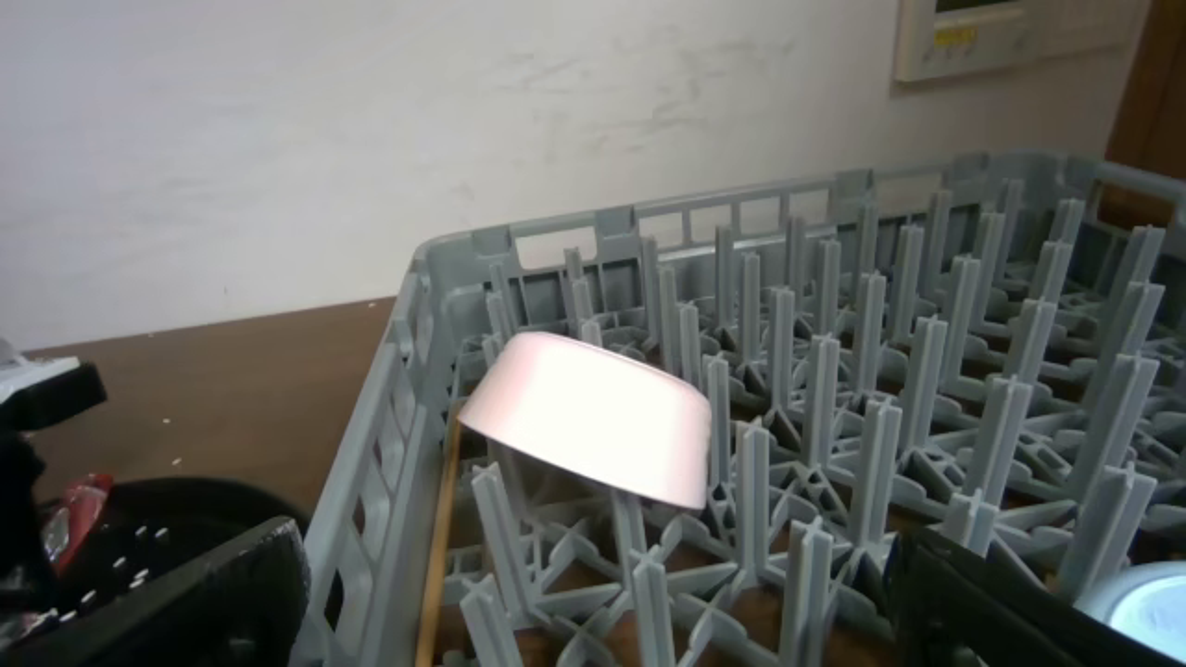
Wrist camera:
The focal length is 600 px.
The estimate for the length of the pale pink bowl is 10.0 cm.
Width-wise, the pale pink bowl comes in at 5.1 cm.
